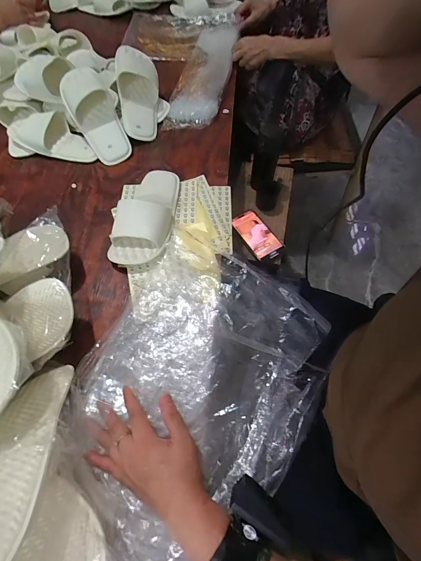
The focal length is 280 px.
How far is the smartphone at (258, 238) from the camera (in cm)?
73.9
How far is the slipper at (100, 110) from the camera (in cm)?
63.5
